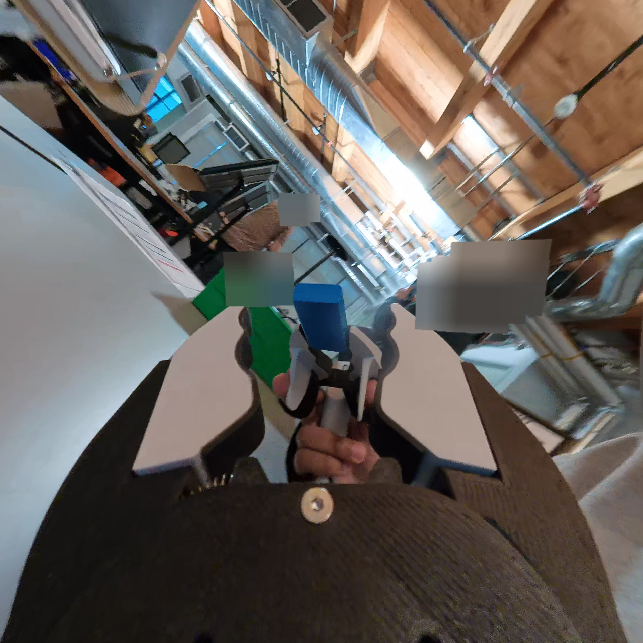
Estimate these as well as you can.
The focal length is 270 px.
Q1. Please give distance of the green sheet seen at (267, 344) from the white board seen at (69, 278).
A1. Looks like 30.8 cm.

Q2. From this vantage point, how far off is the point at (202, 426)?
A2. It's about 6.8 cm away.

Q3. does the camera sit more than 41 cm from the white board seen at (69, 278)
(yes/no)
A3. no

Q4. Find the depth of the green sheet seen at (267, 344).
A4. Somewhere near 50.2 cm.

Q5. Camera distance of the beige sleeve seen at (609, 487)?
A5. I'd estimate 25.6 cm.

